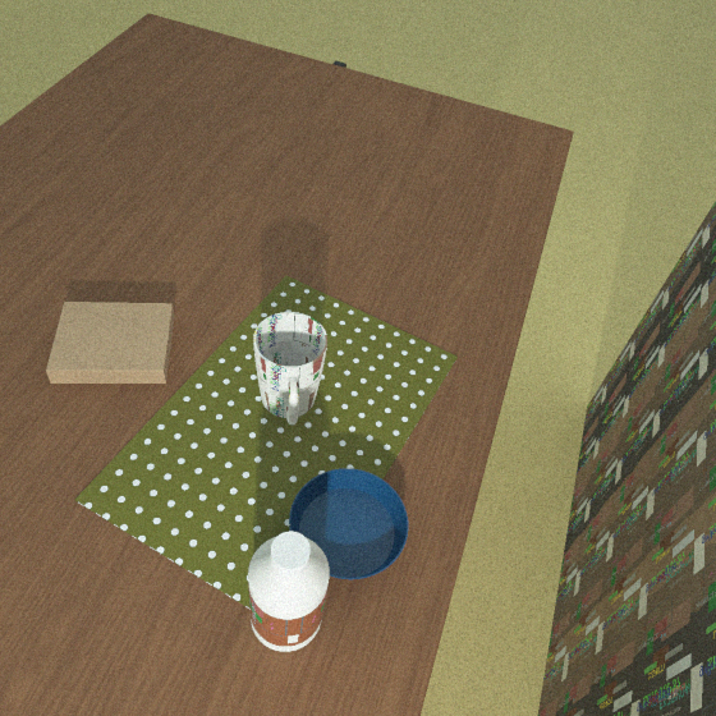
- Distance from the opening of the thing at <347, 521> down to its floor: 2.2 centimeters
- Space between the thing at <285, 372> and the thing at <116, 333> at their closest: 10.7 centimeters
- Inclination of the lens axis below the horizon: 50 deg
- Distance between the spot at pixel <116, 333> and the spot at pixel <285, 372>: 23.2 centimeters
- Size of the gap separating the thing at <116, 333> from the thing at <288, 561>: 26.6 centimeters
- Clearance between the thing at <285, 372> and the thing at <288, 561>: 15.0 centimeters
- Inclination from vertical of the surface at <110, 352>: 90 deg
